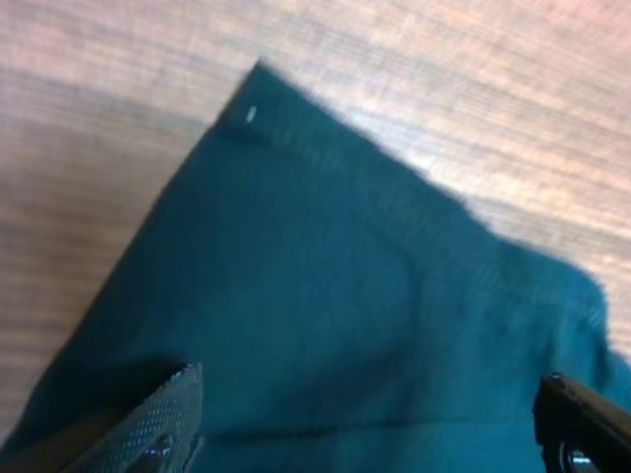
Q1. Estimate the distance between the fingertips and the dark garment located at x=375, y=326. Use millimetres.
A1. 35 mm

